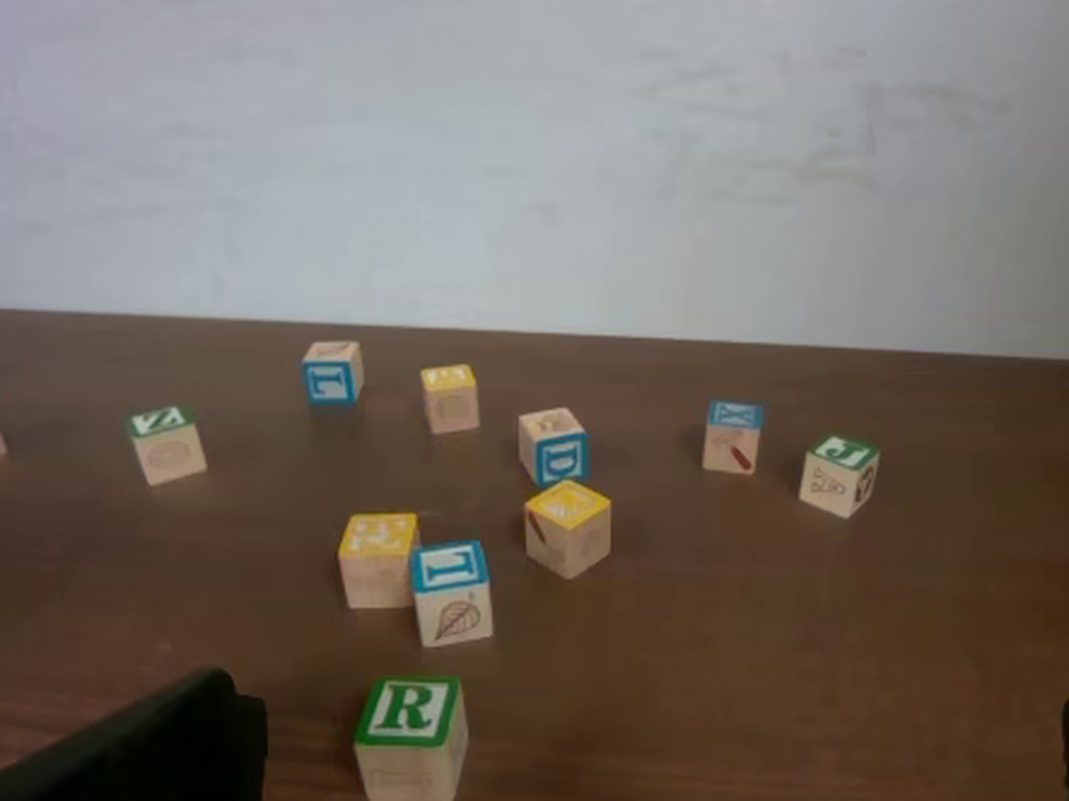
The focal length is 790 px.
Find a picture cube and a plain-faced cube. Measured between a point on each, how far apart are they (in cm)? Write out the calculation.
Picture cube: at (568, 510), depth: about 36.7 cm
Plain-faced cube: at (454, 616), depth: about 32.8 cm
Difference in the image plane: about 6.0 cm
Depth difference = 36.7 - 32.8 = 3.9 cm
Distance = sqrt(difference in the image plane^2 + depth difference^2) = sqrt(6.0^2 + 3.9^2) = 7.2 cm
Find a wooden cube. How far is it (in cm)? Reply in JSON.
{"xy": [411, 732], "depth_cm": 25.8}
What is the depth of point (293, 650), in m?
0.33
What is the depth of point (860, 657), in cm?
33.5
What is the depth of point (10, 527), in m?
0.40
